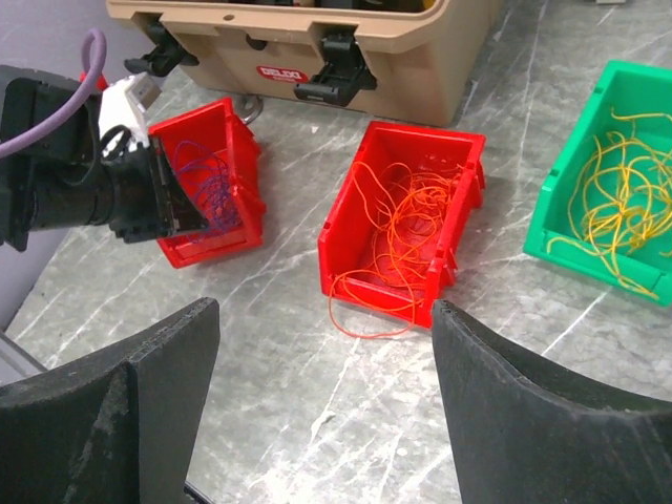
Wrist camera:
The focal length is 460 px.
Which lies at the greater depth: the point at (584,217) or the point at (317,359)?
The point at (317,359)
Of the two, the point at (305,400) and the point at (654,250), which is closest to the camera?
The point at (654,250)
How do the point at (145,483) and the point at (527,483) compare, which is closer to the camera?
The point at (527,483)
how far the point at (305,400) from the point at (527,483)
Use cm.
41.4 centimeters
